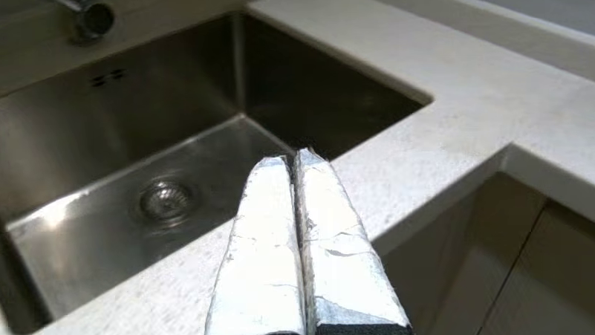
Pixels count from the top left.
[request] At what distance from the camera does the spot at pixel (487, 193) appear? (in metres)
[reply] about 0.602 metres
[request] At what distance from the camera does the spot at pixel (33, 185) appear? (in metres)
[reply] about 0.690 metres
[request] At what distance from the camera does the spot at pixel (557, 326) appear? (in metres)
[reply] about 0.612 metres
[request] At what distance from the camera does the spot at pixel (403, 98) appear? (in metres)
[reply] about 0.632 metres
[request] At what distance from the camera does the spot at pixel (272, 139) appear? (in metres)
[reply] about 0.879 metres
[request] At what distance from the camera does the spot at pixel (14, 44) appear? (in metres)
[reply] about 0.675 metres
